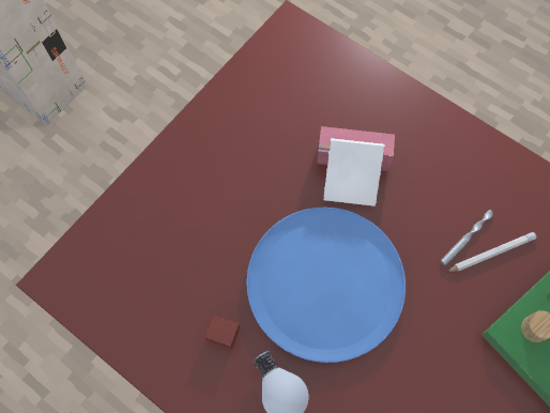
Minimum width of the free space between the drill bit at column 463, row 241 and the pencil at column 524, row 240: 0.7 cm
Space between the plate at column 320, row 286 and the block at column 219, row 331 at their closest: 2.3 cm
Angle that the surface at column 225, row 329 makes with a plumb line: 90 degrees
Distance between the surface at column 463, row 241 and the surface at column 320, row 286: 21.6 cm
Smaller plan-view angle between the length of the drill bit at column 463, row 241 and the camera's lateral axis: 44 degrees
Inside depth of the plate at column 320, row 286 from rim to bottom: 1.2 cm
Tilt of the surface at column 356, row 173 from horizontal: 44 degrees
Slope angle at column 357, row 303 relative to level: 0 degrees
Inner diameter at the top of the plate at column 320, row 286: 21.7 cm
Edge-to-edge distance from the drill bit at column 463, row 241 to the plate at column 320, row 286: 5.8 cm
